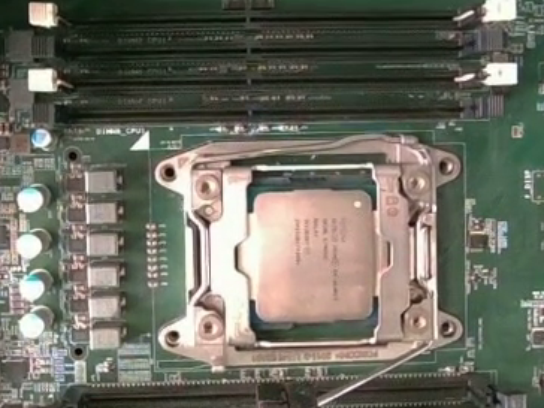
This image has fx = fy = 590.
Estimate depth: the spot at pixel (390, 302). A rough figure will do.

The camera is 20 centimetres from the spot at pixel (390, 302).

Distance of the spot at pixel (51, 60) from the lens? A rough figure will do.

Looks like 18 centimetres.

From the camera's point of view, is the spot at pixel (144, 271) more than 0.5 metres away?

No

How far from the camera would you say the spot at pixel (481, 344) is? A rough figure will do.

The spot at pixel (481, 344) sits about 21 centimetres away.

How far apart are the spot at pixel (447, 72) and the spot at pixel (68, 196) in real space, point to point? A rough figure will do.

Just about 13 centimetres.

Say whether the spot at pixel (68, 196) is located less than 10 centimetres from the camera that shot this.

No

